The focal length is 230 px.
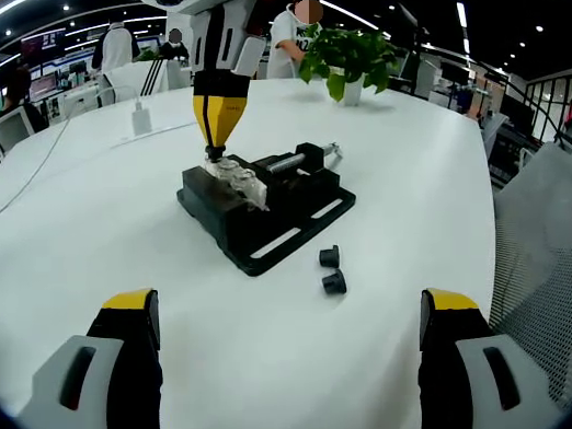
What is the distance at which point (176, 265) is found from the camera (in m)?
0.166

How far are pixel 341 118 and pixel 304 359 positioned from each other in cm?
56.0

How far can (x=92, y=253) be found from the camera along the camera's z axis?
0.515 ft

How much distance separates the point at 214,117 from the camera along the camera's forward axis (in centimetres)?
16.2

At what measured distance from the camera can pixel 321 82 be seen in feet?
4.176

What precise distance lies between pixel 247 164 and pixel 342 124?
0.380 m

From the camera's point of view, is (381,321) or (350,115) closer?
(381,321)

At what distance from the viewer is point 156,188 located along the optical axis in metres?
0.247

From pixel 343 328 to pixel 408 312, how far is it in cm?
5.4

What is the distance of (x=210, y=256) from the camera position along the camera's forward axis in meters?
0.178

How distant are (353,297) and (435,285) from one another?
8.0cm

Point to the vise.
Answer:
(267, 208)

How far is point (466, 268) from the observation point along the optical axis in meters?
0.176

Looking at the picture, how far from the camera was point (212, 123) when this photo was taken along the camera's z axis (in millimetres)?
166

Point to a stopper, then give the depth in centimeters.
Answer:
[334,282], 15.4 centimeters

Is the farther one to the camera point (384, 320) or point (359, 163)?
point (359, 163)

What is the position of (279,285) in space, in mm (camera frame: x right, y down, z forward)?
(-4, 51, 163)

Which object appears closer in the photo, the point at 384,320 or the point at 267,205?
the point at 384,320

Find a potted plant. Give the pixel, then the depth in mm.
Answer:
(349, 49), 572 mm

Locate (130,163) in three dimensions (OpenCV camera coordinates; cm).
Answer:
(-24.0, -7.4, 29.4)
